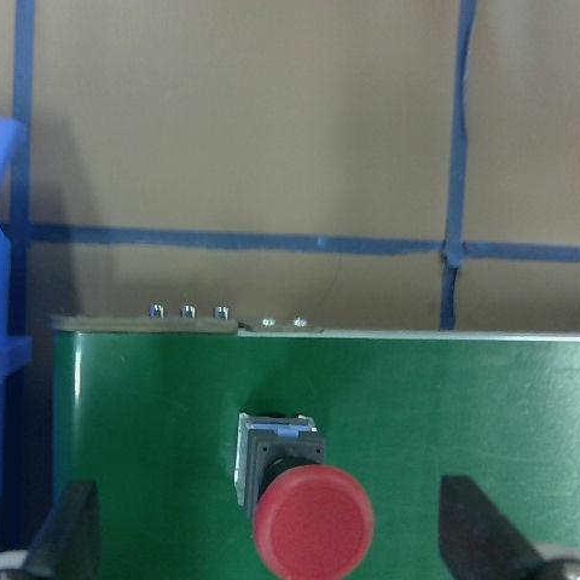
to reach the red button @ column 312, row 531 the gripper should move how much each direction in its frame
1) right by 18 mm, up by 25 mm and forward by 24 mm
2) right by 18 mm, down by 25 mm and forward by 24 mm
2
